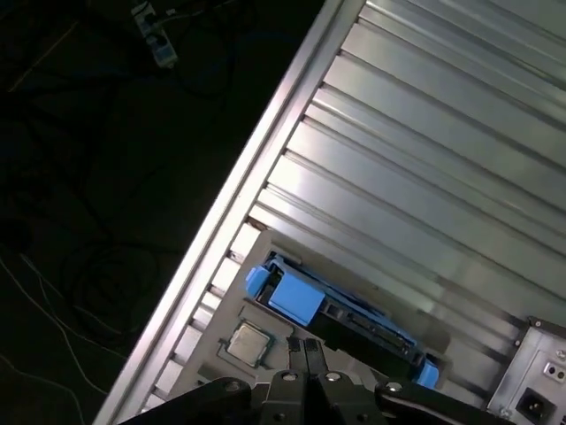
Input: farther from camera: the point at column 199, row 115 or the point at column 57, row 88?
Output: The point at column 199, row 115
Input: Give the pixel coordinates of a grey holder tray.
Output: column 221, row 311
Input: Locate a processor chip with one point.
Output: column 248, row 343
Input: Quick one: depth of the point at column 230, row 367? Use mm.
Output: Roughly 339 millimetres
